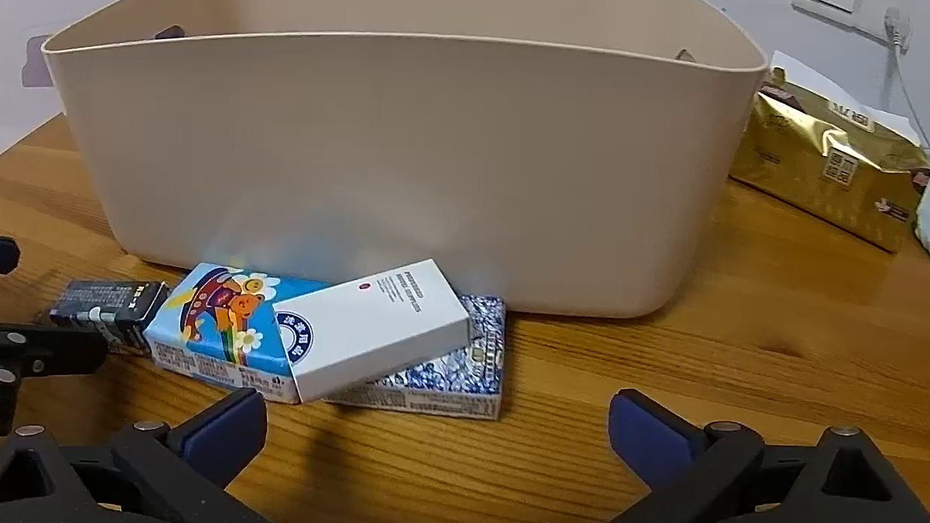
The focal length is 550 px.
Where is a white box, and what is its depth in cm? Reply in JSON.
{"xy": [374, 326], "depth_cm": 17.1}
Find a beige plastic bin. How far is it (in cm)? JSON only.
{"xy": [349, 113], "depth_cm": 15.9}
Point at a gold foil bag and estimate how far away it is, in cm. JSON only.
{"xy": [815, 153], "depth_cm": 27.5}
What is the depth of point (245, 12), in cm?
32.4
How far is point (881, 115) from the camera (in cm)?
31.3
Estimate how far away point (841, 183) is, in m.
0.271
